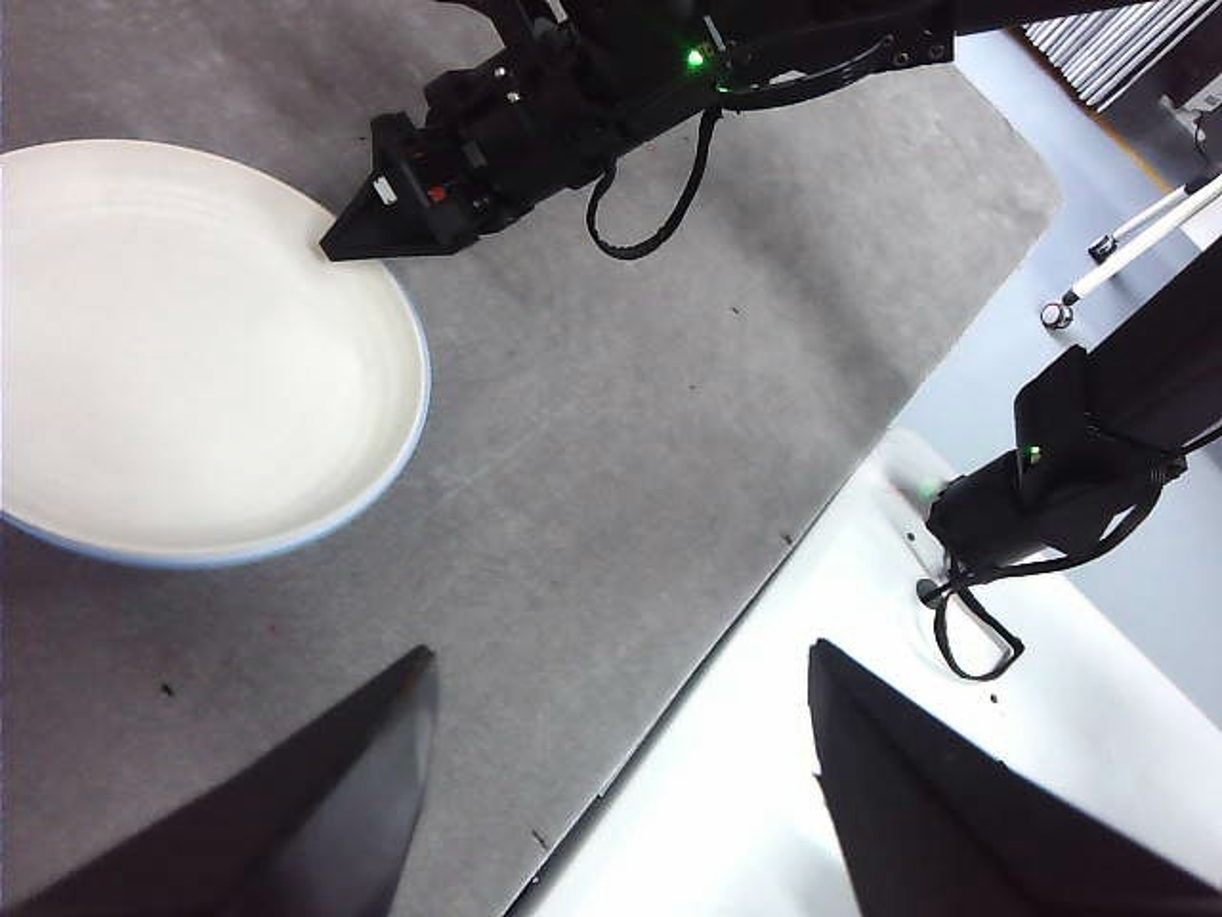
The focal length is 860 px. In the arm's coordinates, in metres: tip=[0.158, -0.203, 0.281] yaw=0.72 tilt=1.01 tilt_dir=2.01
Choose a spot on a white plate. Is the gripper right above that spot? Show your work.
White plate: pixel (170, 363)
Where the gripper would land: (349, 902)
Error right in the picture ≈ -0.109 m
Error up in the picture ≈ 0.186 m
Picture right, in the arm's axes = (cos(yaw), sin(yaw)) = (cos(0.72), sin(0.72)) = (0.752, 0.659)
Picture up, in the arm's axes = (-sin(yaw), cos(yaw)) = (-0.659, 0.752)
Move = error right · picture right + error up · picture up = -0.109 · (0.752, 0.659) + 0.186 · (-0.659, 0.752) = (-0.205, 0.068) m
New position = tip + move = (0.158, -0.203) + (-0.205, 0.068) = (-0.047, -0.135) m
Length of the move = √((-0.205)² + 0.068²) = 0.216 m
Lined up (within 0.02 m)? 0.216 ≥ 0.02, so no
